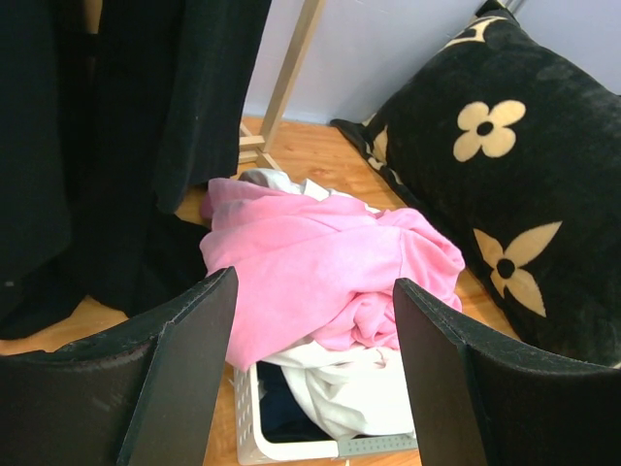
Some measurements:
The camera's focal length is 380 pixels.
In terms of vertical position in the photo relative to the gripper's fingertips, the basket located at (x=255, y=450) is further down.
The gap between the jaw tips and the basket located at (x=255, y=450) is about 18.8 centimeters.
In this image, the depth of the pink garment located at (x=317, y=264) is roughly 28.3 centimeters.
